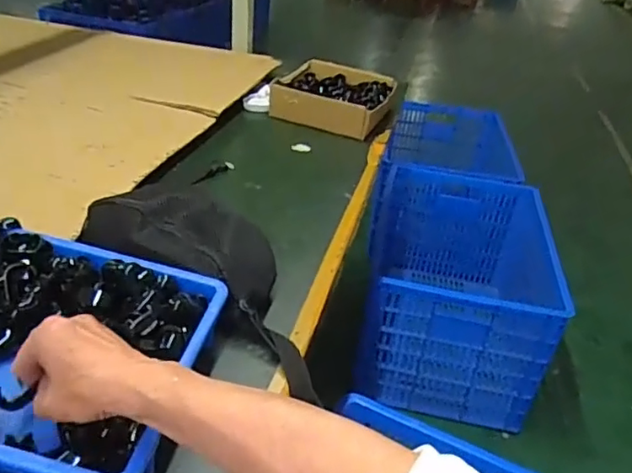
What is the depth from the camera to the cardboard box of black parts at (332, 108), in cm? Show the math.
Opposite edges: (272, 82), (388, 112)
True size across the line of sight ≈ 24.8 cm
Apparent size = √((388 - 272)² + (112 - 82)²) = 120 px
Focal length ≈ 560 px
Depth = focal length × true size / apparent size = 560 × 24.8 / 120 = 115.7 cm
